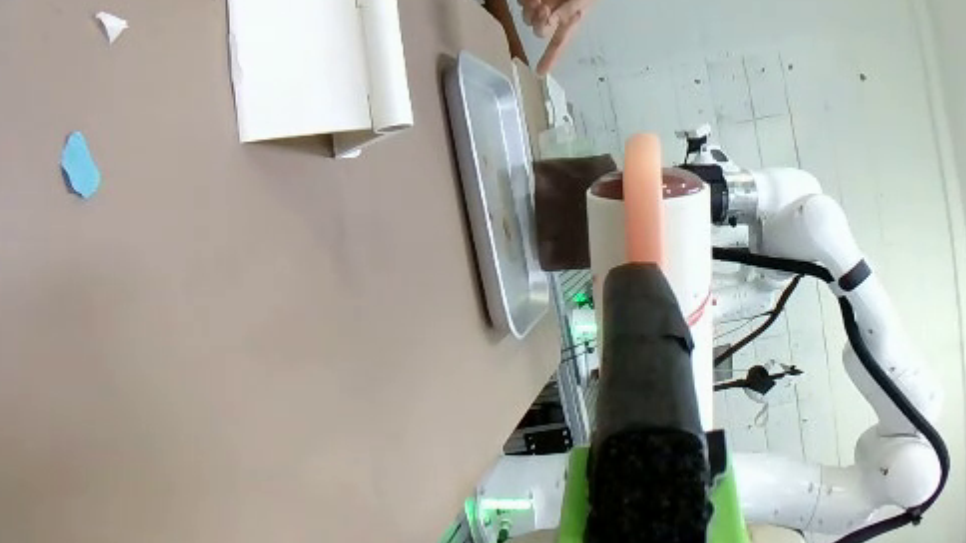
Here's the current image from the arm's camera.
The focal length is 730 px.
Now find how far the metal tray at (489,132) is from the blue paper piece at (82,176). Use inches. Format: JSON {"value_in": 30.0}
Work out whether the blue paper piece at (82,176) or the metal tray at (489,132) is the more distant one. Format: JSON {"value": "metal tray"}
